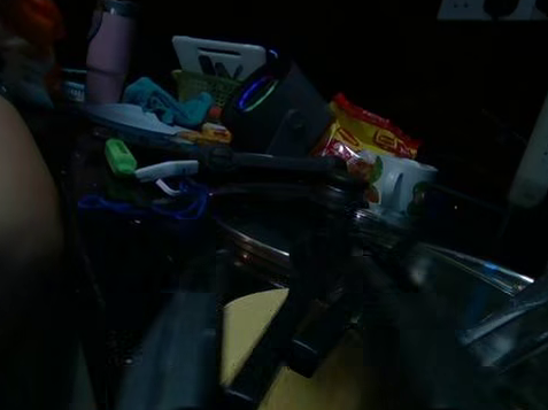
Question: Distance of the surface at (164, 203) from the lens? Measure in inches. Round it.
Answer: 17

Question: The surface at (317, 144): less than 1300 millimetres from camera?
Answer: Yes.

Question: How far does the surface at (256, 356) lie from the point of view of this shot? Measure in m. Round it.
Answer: 0.10

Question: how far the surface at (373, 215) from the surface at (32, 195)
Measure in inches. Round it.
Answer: 13

